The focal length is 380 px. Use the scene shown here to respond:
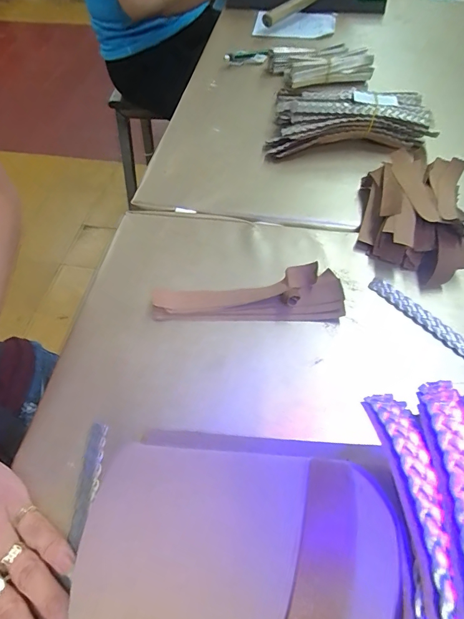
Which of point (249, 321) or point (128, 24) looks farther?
point (128, 24)

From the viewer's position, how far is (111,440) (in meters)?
0.27

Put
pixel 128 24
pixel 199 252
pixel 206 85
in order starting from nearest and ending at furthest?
pixel 199 252
pixel 206 85
pixel 128 24

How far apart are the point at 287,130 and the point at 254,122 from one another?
2.18 inches

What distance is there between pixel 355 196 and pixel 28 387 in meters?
0.38

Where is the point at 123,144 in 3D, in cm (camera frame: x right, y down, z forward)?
(-28.0, -42.6, 97.1)

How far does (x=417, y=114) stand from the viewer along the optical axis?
0.41 metres

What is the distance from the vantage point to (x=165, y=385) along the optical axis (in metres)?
0.29

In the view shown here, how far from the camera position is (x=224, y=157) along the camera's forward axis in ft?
1.52

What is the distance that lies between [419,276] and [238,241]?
17.2cm

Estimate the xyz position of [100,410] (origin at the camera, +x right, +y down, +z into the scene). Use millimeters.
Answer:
(-99, 76, 283)

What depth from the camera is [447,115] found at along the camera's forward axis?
0.71 m

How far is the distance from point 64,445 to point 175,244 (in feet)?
0.67

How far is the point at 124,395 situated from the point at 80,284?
3.284ft

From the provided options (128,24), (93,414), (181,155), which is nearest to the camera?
(93,414)

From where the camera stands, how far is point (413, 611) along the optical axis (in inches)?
4.98

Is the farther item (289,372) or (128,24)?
(128,24)

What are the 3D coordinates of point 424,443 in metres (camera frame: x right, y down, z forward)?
(0.083, 0.058, 0.162)

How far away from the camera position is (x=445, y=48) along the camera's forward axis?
1.610ft

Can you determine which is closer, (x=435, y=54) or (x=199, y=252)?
(x=199, y=252)

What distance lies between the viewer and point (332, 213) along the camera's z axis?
396 millimetres

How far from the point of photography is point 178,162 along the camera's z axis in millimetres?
473

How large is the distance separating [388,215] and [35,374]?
1.206ft
